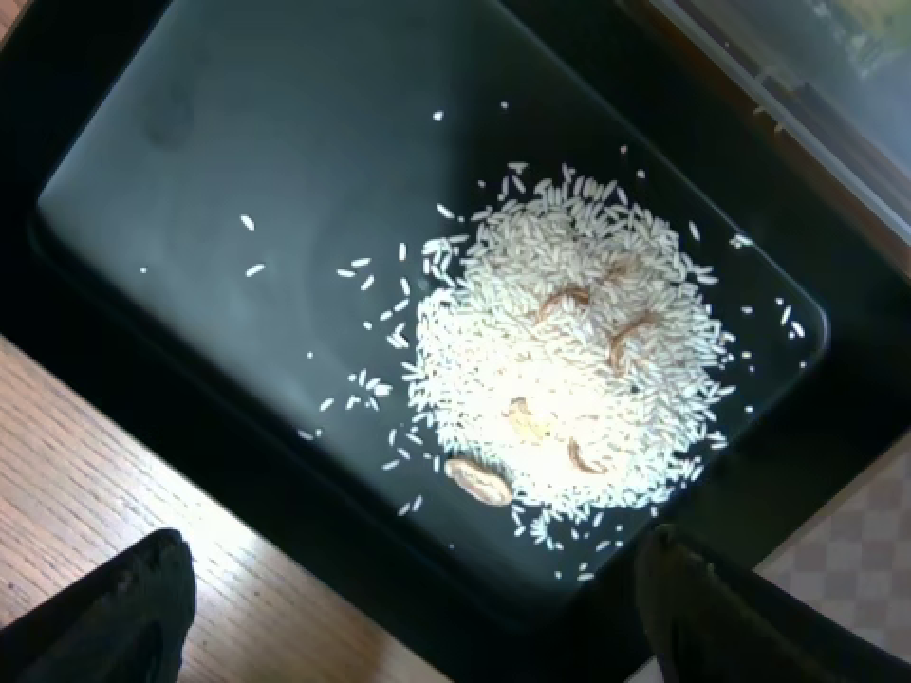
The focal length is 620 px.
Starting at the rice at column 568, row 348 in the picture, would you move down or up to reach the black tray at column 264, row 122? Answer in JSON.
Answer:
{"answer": "up"}
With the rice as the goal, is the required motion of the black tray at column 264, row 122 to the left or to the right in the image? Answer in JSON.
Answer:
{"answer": "right"}
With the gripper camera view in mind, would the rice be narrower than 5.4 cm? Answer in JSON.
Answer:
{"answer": false}
